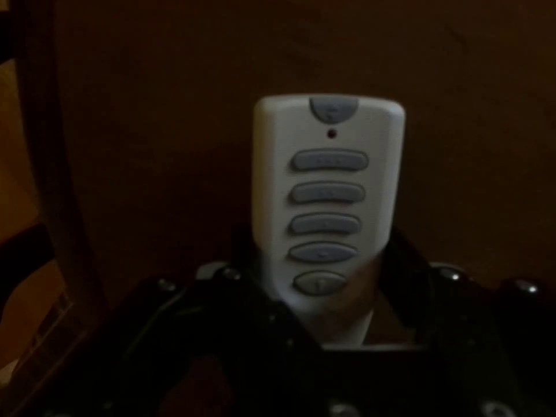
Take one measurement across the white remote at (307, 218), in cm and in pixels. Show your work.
True size ~ 4.8 cm
Edges: (252, 214), (391, 225)
Size in the image = sqrt((391 - 252)**2 + (225 - 214)**2) = 139 px
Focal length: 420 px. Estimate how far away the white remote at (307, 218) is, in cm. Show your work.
Distance = focal length * true size / size in the image = 420 * 4.8 / 139 = 14.5 cm
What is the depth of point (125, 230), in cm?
18.3
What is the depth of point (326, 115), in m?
0.133
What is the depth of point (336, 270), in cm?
14.9
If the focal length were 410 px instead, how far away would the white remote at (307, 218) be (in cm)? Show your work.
Distance = focal length * true size / size in the image = 410 * 4.8 / 139 = 14.2 cm
